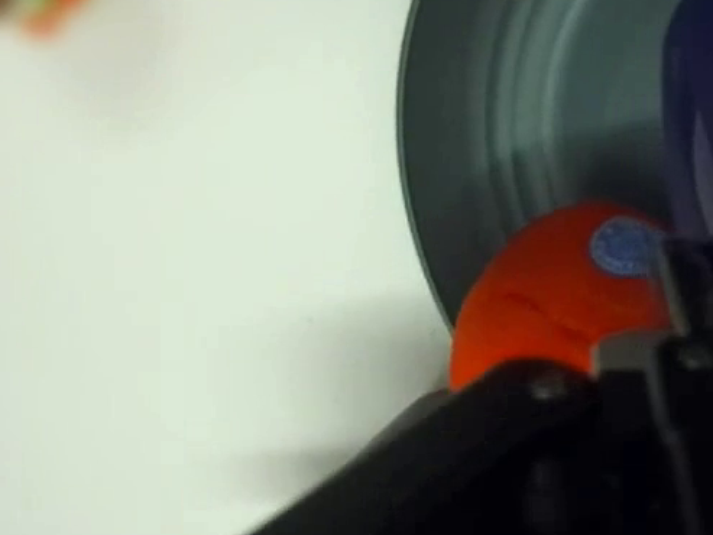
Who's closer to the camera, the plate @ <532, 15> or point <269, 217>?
the plate @ <532, 15>
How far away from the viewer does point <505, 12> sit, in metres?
0.290 metres
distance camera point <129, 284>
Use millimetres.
512 millimetres
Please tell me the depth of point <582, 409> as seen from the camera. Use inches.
4.6 inches
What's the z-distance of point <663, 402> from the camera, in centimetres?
11.5 centimetres
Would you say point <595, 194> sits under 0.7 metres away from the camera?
yep
